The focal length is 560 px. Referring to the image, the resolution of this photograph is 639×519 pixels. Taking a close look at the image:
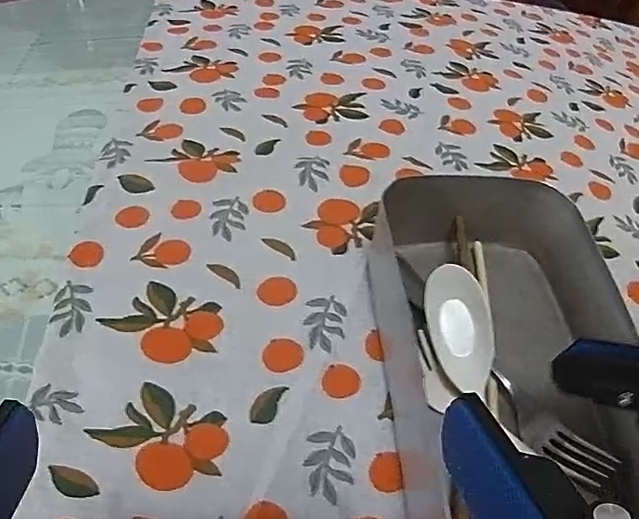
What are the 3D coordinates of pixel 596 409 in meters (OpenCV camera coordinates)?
(0.155, 0.081, 0.273)

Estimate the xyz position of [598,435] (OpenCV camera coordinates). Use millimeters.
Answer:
(153, 94, 265)

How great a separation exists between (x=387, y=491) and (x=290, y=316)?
10.9 centimetres

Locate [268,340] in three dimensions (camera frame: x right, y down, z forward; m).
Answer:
(-0.027, 0.043, 0.290)

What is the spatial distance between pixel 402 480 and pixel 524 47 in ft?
1.696

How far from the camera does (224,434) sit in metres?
0.252

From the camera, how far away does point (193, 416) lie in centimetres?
25.7

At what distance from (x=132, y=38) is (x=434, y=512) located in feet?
1.676

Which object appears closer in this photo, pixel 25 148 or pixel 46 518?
pixel 46 518

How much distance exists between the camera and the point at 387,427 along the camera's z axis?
263 millimetres

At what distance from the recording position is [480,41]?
0.572 metres

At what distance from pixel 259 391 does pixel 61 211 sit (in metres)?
0.188

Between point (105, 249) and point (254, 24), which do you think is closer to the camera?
point (105, 249)

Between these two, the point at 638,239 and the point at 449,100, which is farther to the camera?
the point at 449,100

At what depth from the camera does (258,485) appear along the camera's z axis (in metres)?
0.237

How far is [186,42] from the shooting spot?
1.682 feet

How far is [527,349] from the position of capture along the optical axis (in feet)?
0.980

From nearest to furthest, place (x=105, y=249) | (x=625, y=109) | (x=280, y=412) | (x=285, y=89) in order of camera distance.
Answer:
1. (x=280, y=412)
2. (x=105, y=249)
3. (x=285, y=89)
4. (x=625, y=109)

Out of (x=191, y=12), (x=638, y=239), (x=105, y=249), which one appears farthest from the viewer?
(x=191, y=12)

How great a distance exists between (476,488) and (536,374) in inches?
8.00

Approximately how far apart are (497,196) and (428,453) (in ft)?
0.555

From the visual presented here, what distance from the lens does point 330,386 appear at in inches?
10.87

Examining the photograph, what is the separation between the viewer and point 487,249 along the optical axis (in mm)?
346
